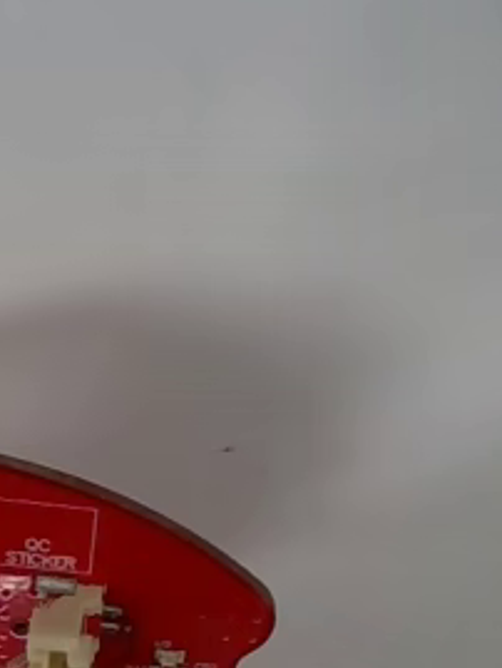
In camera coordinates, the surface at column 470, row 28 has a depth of 4.6 inches.
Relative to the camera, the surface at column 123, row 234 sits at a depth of 4.8 inches.
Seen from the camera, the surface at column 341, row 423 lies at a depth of 5.3 inches.
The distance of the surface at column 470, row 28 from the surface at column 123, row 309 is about 2.1 inches.
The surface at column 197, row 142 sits 4.7 inches from the camera.
